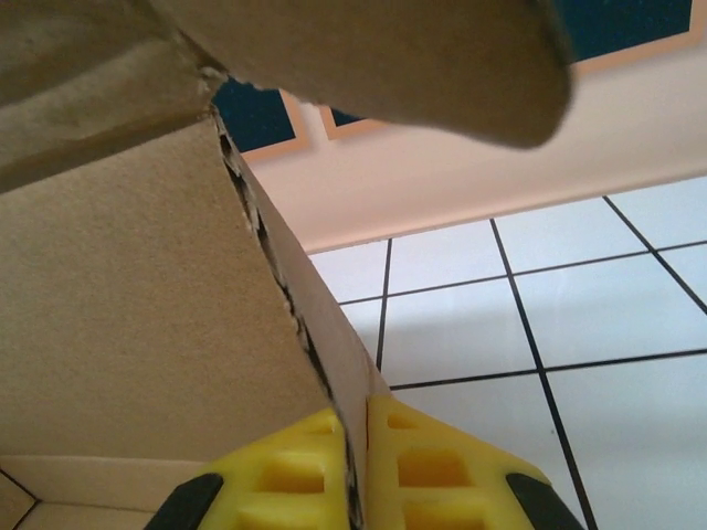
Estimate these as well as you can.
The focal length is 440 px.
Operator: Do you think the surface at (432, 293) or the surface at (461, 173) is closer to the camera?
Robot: Going with the surface at (432, 293).
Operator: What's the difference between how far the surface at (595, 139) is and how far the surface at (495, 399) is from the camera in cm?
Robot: Something like 16 cm.
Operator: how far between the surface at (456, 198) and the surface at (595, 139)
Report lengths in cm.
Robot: About 14 cm.
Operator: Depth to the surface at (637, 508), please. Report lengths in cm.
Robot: Estimated at 18 cm.
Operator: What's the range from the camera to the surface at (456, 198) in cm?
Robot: Approximately 45 cm.
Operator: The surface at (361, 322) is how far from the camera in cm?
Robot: I'd say 34 cm.
